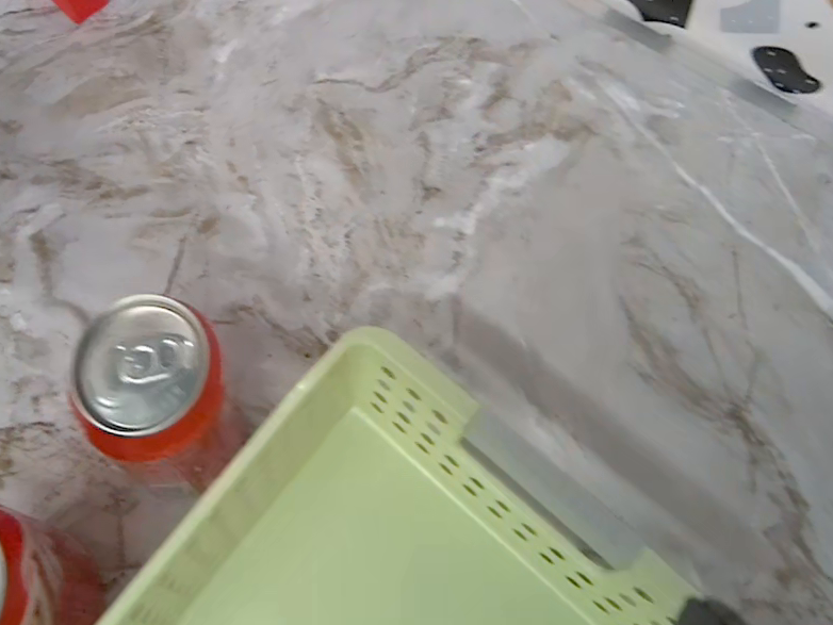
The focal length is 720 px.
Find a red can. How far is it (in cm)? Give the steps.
Position in the image: (150, 405)
Edges: (80, 419), (222, 376)
Span in pixels = √((222 - 80)² + (419 - 376)²) = 148 px
Real span ≈ 5.6 cm
Depth = focal length · real span / span in pixels = 720 · 5.6 / 148 = 27.2 cm
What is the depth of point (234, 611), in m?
0.34
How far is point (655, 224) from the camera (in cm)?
45.0
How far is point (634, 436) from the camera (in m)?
0.39
